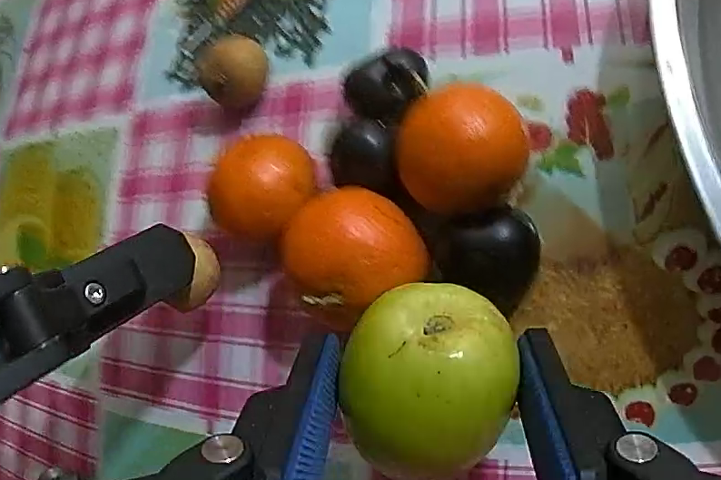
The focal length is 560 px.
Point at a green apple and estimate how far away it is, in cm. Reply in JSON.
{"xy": [429, 380], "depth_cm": 10.0}
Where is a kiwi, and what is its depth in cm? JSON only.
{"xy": [200, 272], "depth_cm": 15.6}
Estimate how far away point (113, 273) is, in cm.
12.2
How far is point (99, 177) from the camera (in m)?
0.222
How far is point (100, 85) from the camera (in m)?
0.237
